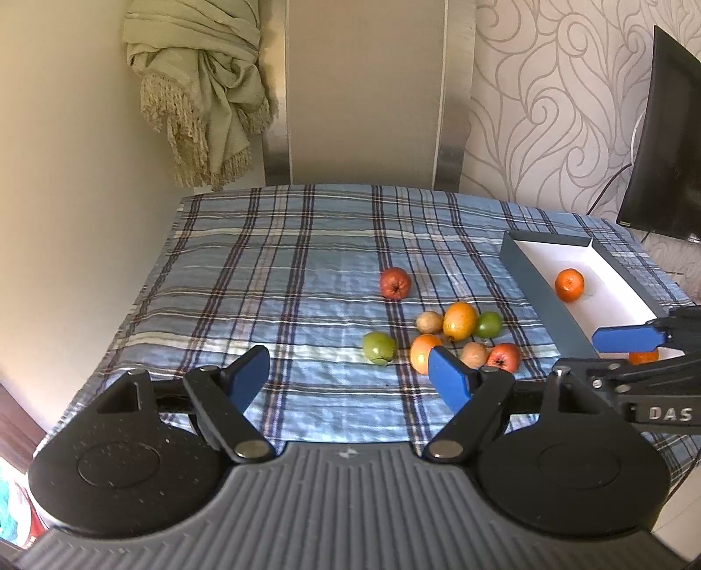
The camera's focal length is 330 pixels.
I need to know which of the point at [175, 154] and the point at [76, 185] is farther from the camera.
I think the point at [175, 154].
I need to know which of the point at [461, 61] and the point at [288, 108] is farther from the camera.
I think the point at [288, 108].
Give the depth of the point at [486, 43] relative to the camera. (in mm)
488 mm, roughly.
